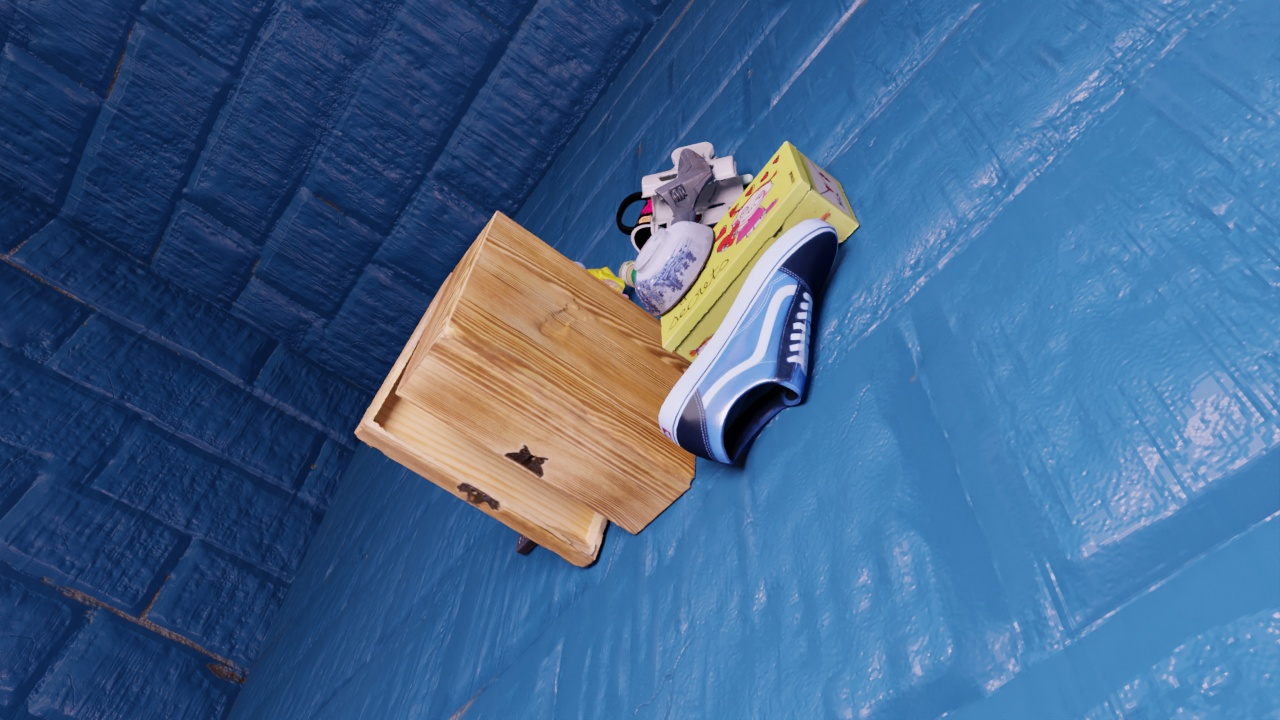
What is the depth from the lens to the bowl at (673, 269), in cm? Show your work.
Edges: (703, 224), (643, 309)
Physical span across the view ≈ 11.0 cm
Apparent span = √((703 − 643)² + (309 − 224)²) = 104 px
Focal length ≈ 920 px
Depth = focal length × physical span / apparent span = 920 × 11.0 / 104 = 97.3 cm
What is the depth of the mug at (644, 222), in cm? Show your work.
Edges: (624, 198), (653, 234)
Physical span across the view ≈ 6.4 cm
Apparent span = √((653 − 624)² + (234 − 198)²) = 46 px
Depth = focal length × physical span / apparent span = 920 × 6.4 / 46 = 128.0 cm
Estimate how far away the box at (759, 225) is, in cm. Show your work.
Edges: (829, 174), (679, 354)
Physical span across the view ≈ 23.9 cm
Apparent span = √((829 − 679)² + (354 − 174)²) = 234 px
Depth = focal length × physical span / apparent span = 920 × 23.9 / 234 = 94.0 cm
